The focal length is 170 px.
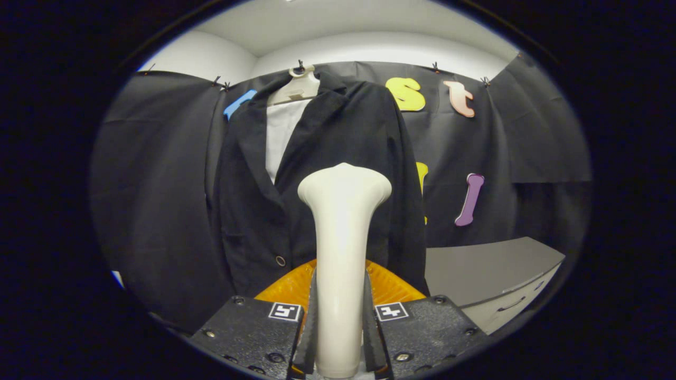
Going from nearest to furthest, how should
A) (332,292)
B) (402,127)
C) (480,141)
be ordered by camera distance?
1. (332,292)
2. (402,127)
3. (480,141)

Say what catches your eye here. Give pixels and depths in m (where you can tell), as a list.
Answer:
- black jacket [292, 204]: 0.281 m
- cream garment steamer [343, 253]: 0.115 m
- pale hanger [296, 90]

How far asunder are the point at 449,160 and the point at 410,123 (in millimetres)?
266

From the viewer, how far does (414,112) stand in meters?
0.663

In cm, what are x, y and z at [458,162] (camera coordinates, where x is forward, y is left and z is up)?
(66.1, -55.1, 16.4)

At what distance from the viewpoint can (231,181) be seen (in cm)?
30.6

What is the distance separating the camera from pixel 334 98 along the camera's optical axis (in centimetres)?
27.4

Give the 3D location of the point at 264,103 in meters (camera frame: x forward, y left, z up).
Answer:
(0.321, 0.186, 0.243)

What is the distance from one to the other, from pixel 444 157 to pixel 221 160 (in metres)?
0.839

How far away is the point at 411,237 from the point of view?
273 millimetres

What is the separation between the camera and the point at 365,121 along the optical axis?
279 millimetres

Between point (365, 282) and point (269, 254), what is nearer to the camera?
point (365, 282)

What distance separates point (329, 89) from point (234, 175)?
0.281 metres

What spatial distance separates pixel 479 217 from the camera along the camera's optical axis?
68.6 centimetres

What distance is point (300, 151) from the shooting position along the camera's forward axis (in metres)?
0.279

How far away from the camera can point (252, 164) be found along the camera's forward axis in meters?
0.286

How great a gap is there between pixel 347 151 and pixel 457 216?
728 millimetres
